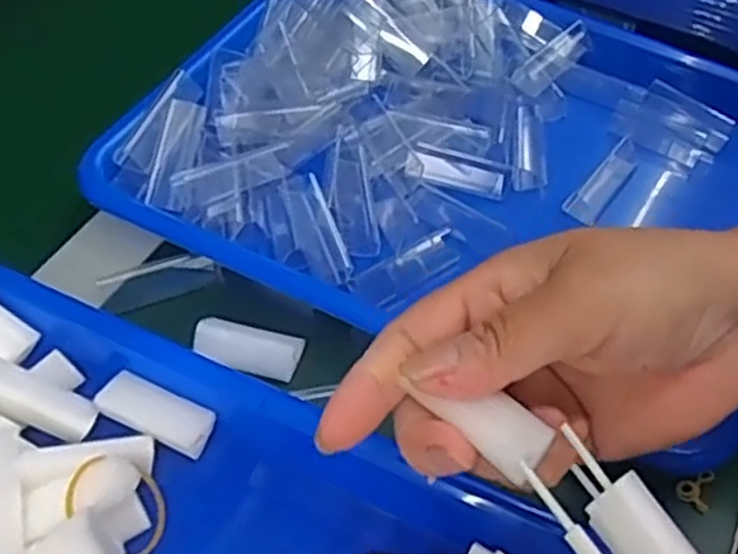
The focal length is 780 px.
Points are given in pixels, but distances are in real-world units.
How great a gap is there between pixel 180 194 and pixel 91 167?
45 millimetres

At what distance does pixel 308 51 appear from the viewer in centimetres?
42.6

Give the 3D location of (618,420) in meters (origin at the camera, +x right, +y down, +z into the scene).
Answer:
(0.079, 0.046, 0.245)

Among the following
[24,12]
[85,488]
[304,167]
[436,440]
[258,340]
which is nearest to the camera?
[436,440]

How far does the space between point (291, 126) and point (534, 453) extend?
247 millimetres

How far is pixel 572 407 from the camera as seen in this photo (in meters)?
0.25

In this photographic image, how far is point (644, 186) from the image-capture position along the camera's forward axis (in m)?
0.42

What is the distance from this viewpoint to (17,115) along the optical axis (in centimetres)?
76.6

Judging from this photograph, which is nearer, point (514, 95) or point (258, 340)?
point (258, 340)

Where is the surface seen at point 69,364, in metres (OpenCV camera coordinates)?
(-0.124, 0.035, 0.363)

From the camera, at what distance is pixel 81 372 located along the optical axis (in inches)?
14.33

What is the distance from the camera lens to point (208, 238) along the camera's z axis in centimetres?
37.6

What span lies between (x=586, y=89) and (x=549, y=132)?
0.04 m

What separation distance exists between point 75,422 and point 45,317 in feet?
0.17

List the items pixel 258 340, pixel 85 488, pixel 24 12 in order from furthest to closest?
pixel 24 12 > pixel 258 340 > pixel 85 488

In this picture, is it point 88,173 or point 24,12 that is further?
point 24,12

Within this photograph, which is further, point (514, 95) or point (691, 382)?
point (514, 95)

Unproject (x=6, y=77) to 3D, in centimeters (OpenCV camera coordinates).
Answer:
(-32.3, -18.4, 75.8)

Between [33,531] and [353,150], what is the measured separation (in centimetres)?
21.3

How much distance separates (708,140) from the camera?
1.399ft

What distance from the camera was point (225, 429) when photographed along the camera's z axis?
0.34 metres

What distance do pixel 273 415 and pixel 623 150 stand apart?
23.6cm

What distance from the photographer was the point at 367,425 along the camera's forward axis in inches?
9.13
